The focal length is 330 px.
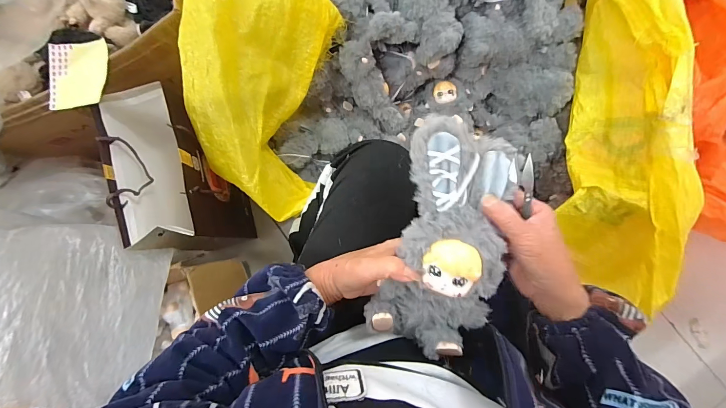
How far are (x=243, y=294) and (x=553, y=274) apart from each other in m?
0.316

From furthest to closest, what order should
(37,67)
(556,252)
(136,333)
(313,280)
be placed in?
(37,67), (136,333), (313,280), (556,252)

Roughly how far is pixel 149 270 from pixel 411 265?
1.316 ft

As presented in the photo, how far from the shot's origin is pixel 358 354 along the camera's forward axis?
343 mm

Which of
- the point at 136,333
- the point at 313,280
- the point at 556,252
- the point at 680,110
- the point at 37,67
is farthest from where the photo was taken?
the point at 37,67

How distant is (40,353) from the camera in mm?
318

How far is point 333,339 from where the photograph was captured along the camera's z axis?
0.363 metres

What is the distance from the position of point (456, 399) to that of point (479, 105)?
0.631 m

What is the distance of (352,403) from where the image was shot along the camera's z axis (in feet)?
0.746

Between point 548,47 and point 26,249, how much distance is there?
88.4 centimetres

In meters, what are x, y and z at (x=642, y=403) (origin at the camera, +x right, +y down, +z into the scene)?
(0.231, 0.165, 0.272)

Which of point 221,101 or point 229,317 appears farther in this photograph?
point 221,101

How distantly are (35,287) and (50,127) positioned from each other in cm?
45.4

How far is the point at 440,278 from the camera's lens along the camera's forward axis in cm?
29.7

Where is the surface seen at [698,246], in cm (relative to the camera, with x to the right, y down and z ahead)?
(78.3, 10.0, 76.7)

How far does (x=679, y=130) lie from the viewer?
0.492 meters

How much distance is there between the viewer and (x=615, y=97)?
0.612 m

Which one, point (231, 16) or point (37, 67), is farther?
point (37, 67)

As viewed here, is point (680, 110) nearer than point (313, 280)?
No

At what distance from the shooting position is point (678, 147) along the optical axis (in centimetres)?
49.5

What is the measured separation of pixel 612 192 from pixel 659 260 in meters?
0.122

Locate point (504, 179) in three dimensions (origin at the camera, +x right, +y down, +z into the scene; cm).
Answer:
(13.7, -2.3, 31.8)

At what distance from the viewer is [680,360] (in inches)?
29.41
